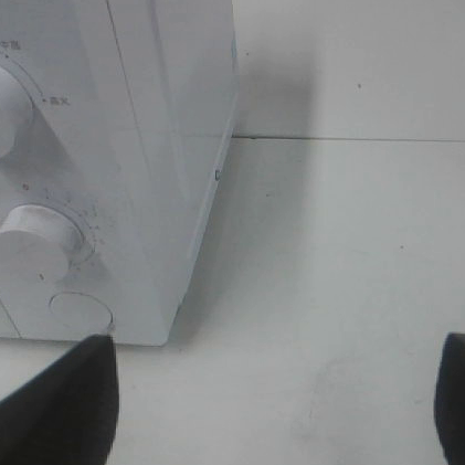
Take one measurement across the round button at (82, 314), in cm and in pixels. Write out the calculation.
Real span ≈ 3.4 cm
Opposite edges: (53, 314), (111, 314)
Apparent span = 111 − 53 = 58 px
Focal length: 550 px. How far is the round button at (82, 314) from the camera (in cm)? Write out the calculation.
Distance from the camera = focal length × real span ÷ apparent span = 550 × 3.4 ÷ 58 = 32.2 cm
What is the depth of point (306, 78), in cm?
60.7
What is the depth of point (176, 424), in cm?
31.3
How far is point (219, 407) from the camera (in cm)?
32.0
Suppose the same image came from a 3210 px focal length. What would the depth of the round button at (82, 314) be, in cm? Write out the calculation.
Distance from the camera = focal length × real span ÷ apparent span = 3210 × 3.4 ÷ 58 = 188.2 cm
